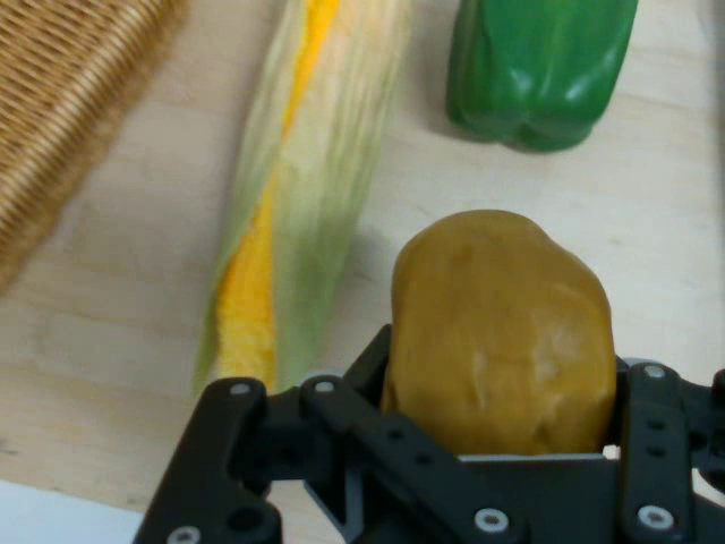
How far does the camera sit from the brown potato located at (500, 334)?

I'd say 0.148m.

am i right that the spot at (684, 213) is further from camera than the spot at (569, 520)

yes

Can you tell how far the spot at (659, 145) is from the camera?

Estimated at 0.303m.

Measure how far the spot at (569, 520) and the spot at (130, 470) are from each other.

Around 0.214m.

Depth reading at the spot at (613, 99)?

About 0.306m from the camera.

